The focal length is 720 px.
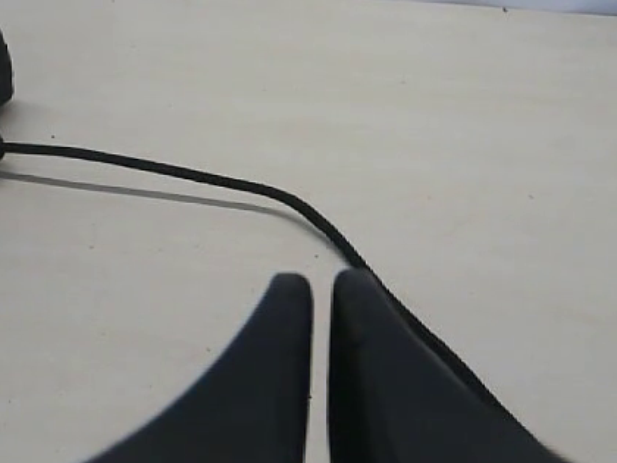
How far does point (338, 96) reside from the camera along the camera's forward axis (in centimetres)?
54.3

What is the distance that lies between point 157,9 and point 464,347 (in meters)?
0.438

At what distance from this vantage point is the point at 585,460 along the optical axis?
0.321 m

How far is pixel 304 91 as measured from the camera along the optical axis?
0.544 metres

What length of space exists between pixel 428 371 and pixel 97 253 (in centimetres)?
33.0

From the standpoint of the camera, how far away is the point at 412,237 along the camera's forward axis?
1.385ft

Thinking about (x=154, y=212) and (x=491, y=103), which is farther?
(x=491, y=103)

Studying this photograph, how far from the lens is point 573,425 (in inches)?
13.15

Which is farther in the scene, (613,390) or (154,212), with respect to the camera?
(154,212)

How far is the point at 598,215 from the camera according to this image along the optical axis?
45.0cm

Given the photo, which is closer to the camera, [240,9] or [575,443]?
[575,443]

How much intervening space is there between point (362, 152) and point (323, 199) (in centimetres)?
6.0

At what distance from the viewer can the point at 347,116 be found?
52.0 cm

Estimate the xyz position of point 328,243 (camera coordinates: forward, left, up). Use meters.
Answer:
(0.413, -0.011, -0.007)

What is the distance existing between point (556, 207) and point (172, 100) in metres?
0.274

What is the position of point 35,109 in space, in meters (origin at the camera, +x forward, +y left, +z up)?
(0.500, 0.190, 0.085)

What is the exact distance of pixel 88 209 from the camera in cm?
42.2

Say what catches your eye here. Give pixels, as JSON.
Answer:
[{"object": "cord", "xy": [156, 169]}]
